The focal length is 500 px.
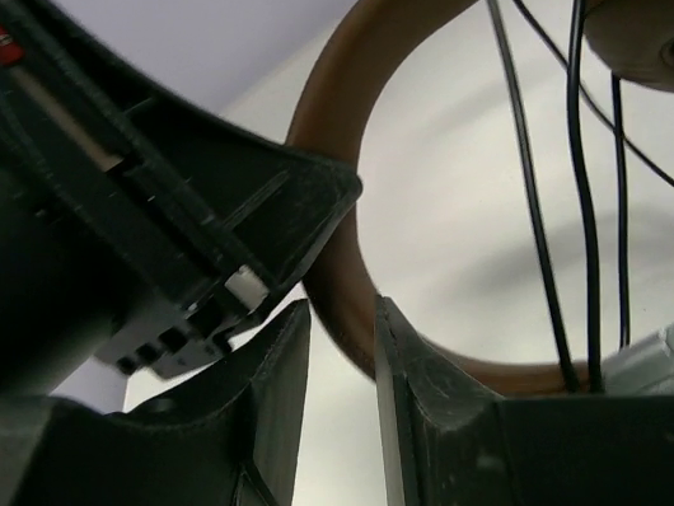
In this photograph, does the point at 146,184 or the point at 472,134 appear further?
the point at 472,134

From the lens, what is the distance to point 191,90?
635mm

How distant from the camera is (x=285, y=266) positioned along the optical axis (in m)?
0.135

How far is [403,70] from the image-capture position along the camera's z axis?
1.377ft

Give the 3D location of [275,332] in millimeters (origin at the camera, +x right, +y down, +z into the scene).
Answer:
(-14, 18, 115)

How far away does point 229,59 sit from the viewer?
1.952ft

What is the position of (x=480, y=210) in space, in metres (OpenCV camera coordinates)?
(0.092, -0.027, 0.319)

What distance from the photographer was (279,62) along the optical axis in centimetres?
58.7

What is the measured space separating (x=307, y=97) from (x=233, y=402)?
0.125m

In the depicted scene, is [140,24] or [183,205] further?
[140,24]

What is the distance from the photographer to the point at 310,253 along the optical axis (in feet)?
0.464

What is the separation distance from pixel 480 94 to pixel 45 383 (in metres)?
0.324

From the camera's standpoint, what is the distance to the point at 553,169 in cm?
29.1

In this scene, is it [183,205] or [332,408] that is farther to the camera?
[332,408]

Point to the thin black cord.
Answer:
[584,193]

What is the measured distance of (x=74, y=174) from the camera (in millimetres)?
102

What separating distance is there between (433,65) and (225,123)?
0.292m

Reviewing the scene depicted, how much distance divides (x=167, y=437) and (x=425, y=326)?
0.285 metres
